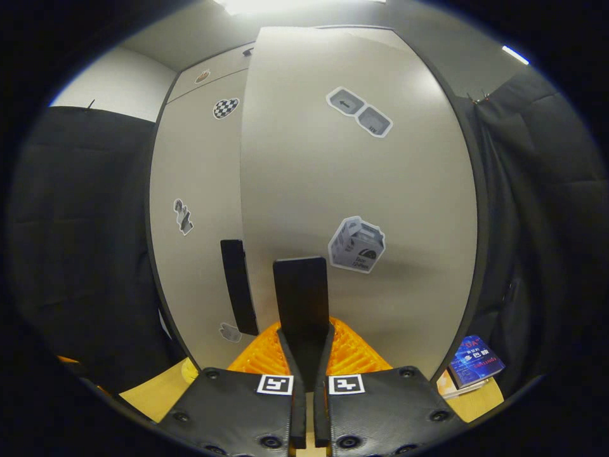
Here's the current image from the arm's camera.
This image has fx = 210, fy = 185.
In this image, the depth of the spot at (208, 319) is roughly 29.2 cm.
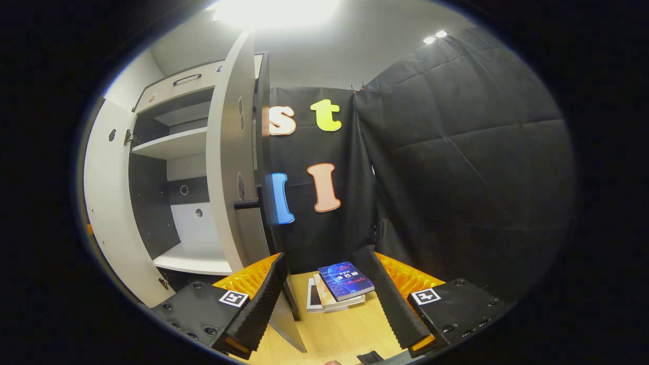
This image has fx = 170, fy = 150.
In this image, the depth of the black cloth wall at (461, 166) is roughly 44.4 cm.
